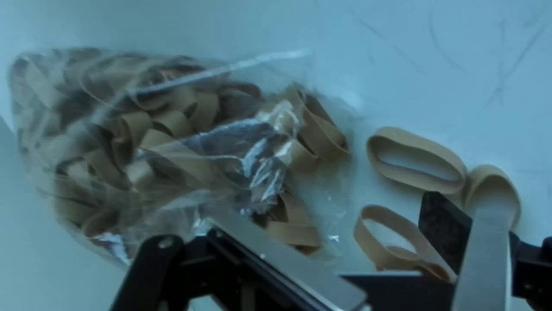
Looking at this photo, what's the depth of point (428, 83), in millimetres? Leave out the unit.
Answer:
160
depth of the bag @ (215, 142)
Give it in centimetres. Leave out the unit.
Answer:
18.7
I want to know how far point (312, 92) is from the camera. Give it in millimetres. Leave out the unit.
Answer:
193
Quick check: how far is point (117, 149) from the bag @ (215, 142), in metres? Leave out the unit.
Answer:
0.061
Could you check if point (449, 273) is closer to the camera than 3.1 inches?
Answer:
No
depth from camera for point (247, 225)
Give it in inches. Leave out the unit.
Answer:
4.5
